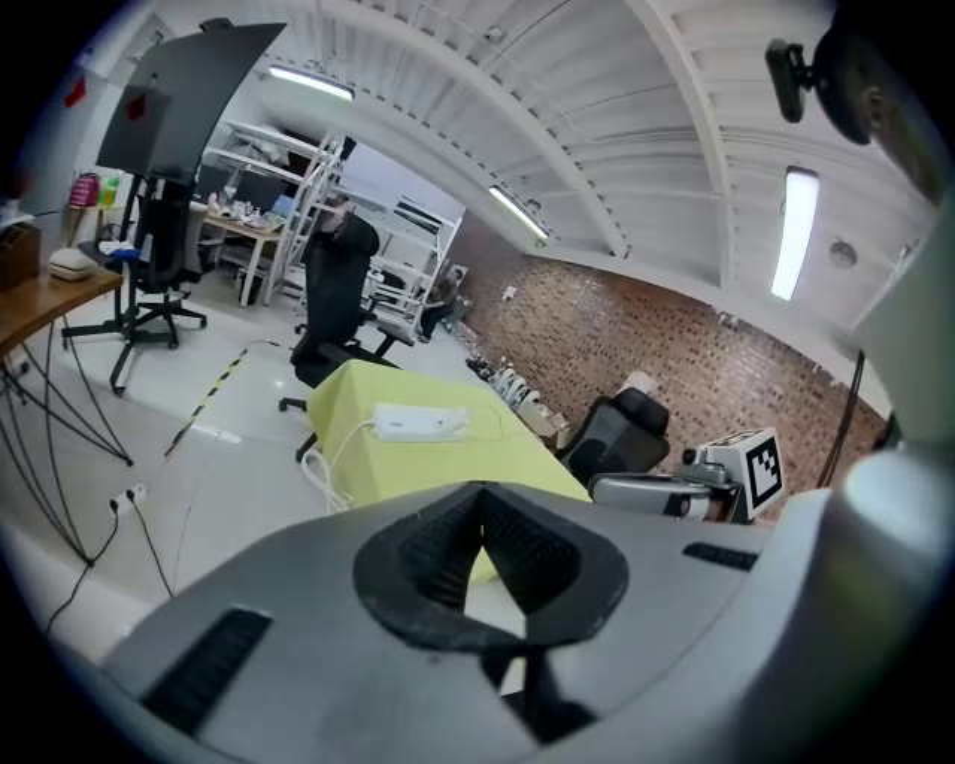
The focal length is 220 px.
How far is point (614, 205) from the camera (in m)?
2.058
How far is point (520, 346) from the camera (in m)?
3.770
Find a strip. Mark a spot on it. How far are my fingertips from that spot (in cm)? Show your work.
Where the fingertips would meet: at (494, 478), depth ~ 11.0 cm
Strip: at (418, 424), depth ~ 47.1 cm
Forward = object depth - fingertip depth = 47.1 - 11.0 = 36.1 cm
Right of the fingertips ~ -13.8 cm
Down from the fingertips ~ 5.5 cm
Straight-line distance = sqrt(forward**2 + right**2 + down**2) = sqrt(36.1**2 + (-13.8)**2 + 5.5**2) = 39.0 cm
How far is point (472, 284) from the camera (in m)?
5.518
